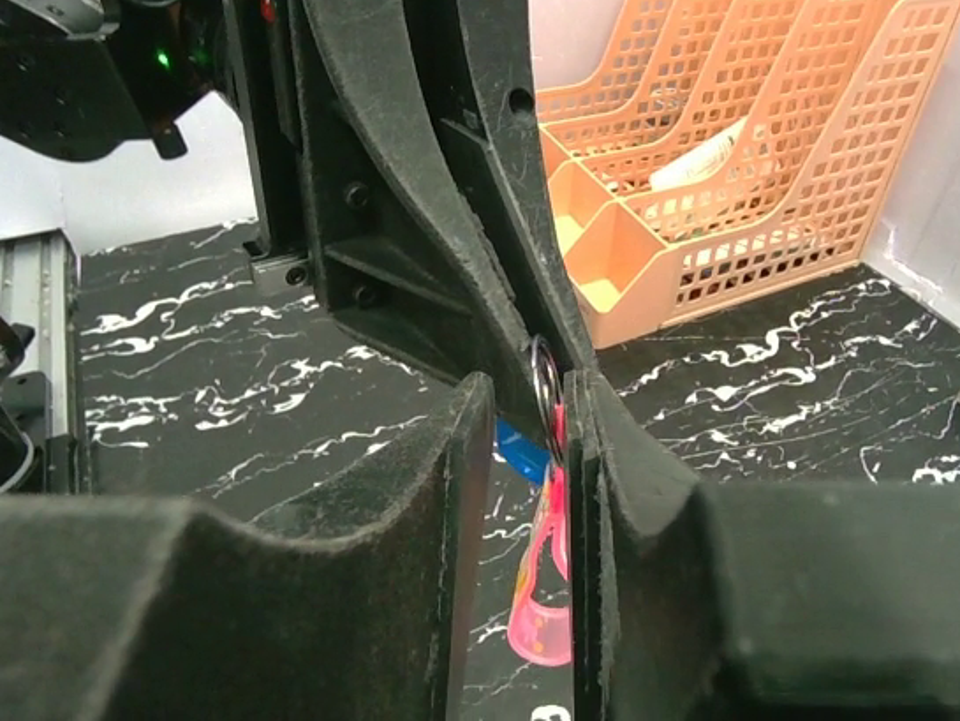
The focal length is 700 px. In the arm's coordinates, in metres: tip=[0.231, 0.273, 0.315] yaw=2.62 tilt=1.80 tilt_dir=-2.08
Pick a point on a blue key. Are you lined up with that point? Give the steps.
Blue key: pixel (516, 453)
Going straight down, the gripper lands at: (525, 423)
Gap right in the image ≈ -0.002 m
Gap up in the image ≈ 0.005 m, after correcting for the viewing angle (in raw pixels, the point is below the landing spot)
Image right, in the arm's axes = (cos(yaw), sin(yaw)) = (cos(2.62), sin(2.62)) = (-0.867, 0.498)
Image up, in the arm's axes = (-sin(yaw), cos(yaw)) = (-0.498, -0.867)
Move = gap right * image right + gap up * image up = -0.002 * (-0.867, 0.498) + 0.005 * (-0.498, -0.867) = (-0.001, -0.005) m
Goal = tip + move = (0.231, 0.273) + (-0.001, -0.005) = (0.230, 0.268) m
Distance to move = sqrt((-0.001)^2 + (-0.005)^2) = 0.005 m
Lined up (within 0.02 m)? 0.005 < 0.02, so yes
